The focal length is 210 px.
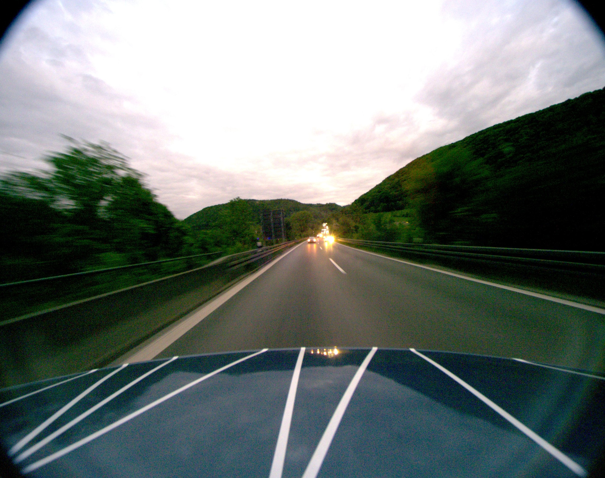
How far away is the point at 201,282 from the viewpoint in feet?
18.5

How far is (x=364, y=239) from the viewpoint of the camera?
33.5 meters

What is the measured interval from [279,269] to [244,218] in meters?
28.5

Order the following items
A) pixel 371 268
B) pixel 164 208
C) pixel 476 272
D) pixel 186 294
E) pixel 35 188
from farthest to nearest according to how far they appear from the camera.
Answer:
pixel 164 208, pixel 35 188, pixel 371 268, pixel 476 272, pixel 186 294

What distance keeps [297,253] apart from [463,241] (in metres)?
15.0

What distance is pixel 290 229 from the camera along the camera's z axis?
254 feet

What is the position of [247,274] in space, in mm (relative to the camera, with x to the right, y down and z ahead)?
(-2603, 1538, 9820)

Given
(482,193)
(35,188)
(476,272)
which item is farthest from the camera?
(35,188)

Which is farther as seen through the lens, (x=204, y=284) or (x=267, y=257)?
(x=267, y=257)

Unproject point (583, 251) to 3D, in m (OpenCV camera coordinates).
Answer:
(9.25, 0.32, 7.02)

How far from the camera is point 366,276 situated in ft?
30.0

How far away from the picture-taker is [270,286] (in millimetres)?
7486

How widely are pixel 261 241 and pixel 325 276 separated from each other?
35.5 meters

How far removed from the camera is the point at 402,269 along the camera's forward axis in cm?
1078

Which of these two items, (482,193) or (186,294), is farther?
(482,193)

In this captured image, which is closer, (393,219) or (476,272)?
(476,272)

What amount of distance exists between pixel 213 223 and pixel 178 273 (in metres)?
37.0

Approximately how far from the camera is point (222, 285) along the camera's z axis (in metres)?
6.85

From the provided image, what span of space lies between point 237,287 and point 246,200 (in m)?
33.4

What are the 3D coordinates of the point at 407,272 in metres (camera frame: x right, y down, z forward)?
(4.77, 1.42, 9.79)

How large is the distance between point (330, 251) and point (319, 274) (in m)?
15.6

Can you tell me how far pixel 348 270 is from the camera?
1096 centimetres

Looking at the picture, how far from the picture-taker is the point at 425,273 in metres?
9.45
